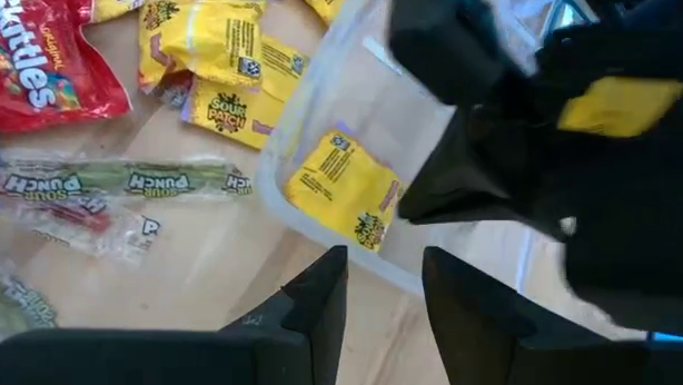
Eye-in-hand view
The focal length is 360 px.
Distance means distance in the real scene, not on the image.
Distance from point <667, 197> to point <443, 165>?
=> 87 mm
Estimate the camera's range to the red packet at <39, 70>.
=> 173 mm
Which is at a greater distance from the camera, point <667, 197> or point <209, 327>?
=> point <209, 327>
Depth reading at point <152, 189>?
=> 201 mm
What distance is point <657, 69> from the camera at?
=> 112 mm
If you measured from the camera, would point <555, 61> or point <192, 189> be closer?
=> point <555, 61>
